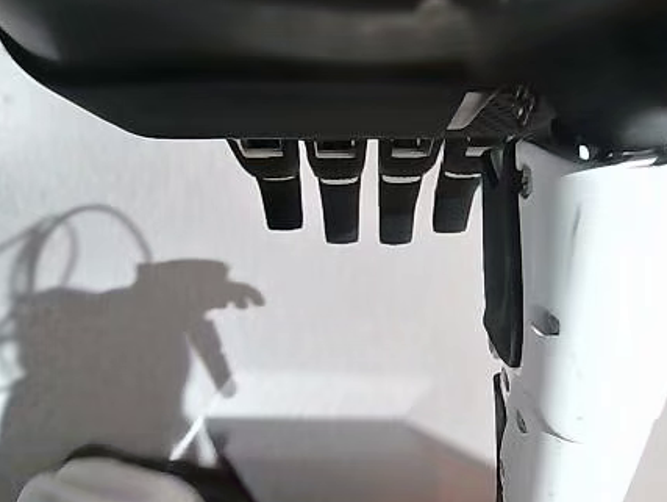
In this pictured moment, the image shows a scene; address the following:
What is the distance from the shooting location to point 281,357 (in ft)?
2.015

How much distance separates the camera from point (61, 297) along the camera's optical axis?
538 mm

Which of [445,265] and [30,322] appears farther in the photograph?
[445,265]

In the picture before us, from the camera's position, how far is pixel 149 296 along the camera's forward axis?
0.570 m

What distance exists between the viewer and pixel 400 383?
672 millimetres

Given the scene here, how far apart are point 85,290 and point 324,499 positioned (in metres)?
0.360

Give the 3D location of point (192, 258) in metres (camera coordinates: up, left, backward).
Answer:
(-0.010, 0.160, -0.596)

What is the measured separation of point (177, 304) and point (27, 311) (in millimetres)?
139

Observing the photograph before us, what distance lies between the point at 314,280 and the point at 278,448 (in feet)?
0.673

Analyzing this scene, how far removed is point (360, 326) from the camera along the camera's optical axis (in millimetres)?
663

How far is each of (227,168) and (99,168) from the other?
13.7cm

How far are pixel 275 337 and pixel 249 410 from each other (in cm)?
8.9

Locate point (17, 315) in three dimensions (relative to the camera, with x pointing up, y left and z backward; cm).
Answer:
(-6.4, 30.8, -52.1)

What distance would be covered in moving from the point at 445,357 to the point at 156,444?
1.264 ft

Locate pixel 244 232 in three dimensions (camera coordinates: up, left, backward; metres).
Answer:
(0.022, 0.107, -0.626)

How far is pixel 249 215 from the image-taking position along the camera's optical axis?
0.633 metres

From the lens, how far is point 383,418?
653mm

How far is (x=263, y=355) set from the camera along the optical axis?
60.6 centimetres

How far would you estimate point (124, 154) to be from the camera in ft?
1.932
